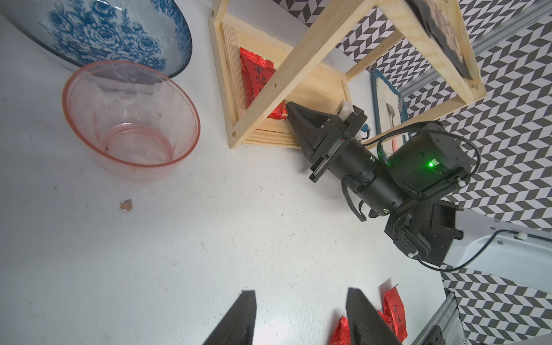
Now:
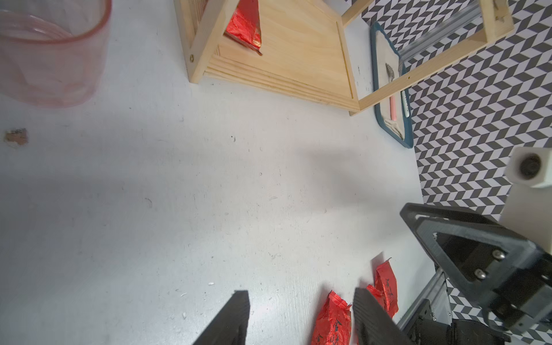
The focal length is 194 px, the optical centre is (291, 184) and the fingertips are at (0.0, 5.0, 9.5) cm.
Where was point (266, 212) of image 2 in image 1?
[286, 246]
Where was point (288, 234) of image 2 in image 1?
[304, 265]
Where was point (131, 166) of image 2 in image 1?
[191, 218]
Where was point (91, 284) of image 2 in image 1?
[165, 310]
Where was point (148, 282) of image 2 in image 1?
[201, 308]
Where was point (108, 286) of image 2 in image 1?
[176, 312]
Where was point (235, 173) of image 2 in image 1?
[262, 216]
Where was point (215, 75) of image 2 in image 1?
[250, 144]
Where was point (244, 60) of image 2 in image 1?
[271, 128]
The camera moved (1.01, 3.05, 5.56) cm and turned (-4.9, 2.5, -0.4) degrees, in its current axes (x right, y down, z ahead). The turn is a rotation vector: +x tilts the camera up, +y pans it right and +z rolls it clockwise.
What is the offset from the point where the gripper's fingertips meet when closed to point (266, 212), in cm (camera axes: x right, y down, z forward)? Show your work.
Match in image 1: (286, 246)
Lens distortion: small, but non-square pixels can throw off triangulation
Depth ≈ 23.8 cm
Right of the camera ≈ -3.2 cm
Down from the camera ≈ 3.1 cm
From the fingertips = (right, down, depth) - fingertips = (-3.2, 3.1, 23.8) - (0.0, 5.0, 9.5) = (-3.2, -1.9, 14.3) cm
Between the fingers? no
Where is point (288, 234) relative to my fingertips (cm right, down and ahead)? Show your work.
Match in image 1: (304, 265)
Lens distortion: small, but non-square pixels can throw off triangulation
Depth ≈ 25.5 cm
Right of the camera ≈ -0.5 cm
Down from the camera ≈ 6.1 cm
From the fingertips = (right, down, depth) - fingertips = (-0.5, 6.1, 25.5) - (0.0, 5.0, 9.5) = (-0.5, 1.1, 16.0) cm
Between the fingers? no
